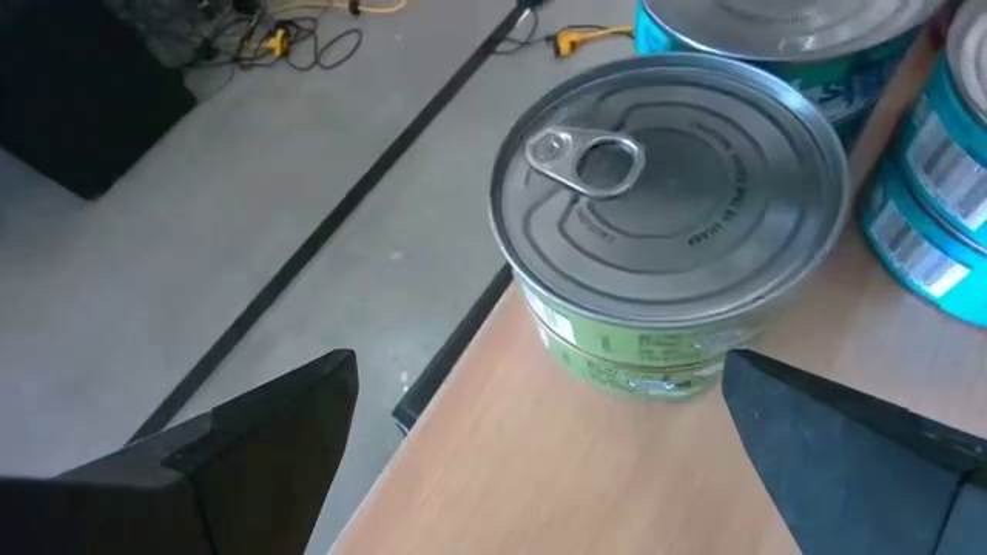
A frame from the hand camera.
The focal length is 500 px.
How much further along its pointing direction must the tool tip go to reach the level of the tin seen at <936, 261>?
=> approximately 4.2 centimeters
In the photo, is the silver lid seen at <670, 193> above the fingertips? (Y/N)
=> Y
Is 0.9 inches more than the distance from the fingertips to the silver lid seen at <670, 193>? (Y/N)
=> N
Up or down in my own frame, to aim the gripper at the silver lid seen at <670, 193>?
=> up
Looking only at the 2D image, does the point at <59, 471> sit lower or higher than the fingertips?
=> lower
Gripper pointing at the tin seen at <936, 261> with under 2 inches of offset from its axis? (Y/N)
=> N
